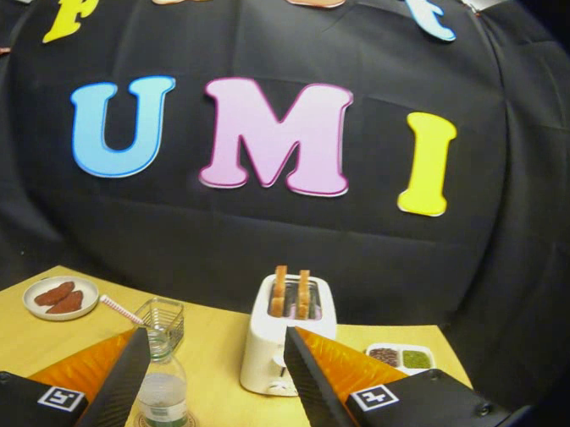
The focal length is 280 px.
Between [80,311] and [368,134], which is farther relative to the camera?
[368,134]

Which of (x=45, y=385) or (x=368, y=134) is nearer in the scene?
(x=45, y=385)

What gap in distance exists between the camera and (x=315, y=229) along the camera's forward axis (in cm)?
65.0

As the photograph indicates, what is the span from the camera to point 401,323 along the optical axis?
28.31 inches

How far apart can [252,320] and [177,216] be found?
0.40 metres

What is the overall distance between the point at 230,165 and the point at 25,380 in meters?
0.61

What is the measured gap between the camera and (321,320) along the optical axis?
35.7cm

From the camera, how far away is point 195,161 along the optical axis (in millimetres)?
617

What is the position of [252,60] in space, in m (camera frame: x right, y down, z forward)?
(-0.056, -0.444, 0.600)

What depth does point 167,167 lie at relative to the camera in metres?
0.62

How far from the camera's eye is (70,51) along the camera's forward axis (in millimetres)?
548

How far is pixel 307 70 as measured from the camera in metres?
0.61

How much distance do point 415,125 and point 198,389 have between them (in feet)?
2.65

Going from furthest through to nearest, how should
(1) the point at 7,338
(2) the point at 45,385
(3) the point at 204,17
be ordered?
(3) the point at 204,17 > (1) the point at 7,338 > (2) the point at 45,385

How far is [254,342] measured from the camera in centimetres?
32.4

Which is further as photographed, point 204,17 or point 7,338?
point 204,17

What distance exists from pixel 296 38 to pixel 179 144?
0.46m

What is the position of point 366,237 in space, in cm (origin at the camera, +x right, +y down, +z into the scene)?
(20.2, 6.4, 66.2)

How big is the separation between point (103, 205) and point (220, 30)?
2.132 ft

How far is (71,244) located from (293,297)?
71.6 cm

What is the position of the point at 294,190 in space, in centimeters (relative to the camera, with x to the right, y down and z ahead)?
(2.3, -6.0, 63.6)

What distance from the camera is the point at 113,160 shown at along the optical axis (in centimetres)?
60.6

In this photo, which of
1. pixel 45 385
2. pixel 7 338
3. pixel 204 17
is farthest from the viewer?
pixel 204 17
